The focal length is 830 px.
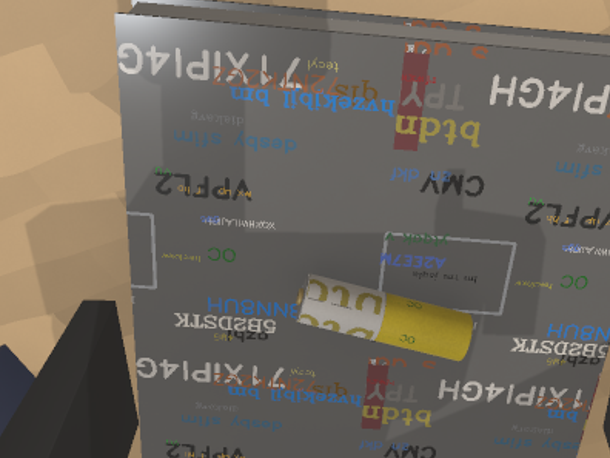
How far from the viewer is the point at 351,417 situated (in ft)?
0.905

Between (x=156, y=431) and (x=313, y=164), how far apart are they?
0.115 meters

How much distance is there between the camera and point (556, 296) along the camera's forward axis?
0.244m

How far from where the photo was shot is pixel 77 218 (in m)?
0.263

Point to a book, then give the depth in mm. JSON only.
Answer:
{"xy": [392, 204], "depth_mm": 231}

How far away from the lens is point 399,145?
0.726 ft

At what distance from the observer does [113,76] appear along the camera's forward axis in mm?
236

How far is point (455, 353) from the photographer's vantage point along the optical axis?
0.788 feet

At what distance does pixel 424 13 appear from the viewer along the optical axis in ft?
0.718

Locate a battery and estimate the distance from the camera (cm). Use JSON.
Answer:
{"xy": [384, 318], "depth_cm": 23.7}

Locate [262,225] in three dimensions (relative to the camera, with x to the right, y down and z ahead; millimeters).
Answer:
(-12, -1, 238)

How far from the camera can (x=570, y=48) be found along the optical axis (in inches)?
8.36

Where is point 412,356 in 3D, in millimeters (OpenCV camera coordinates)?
(34, 40, 261)
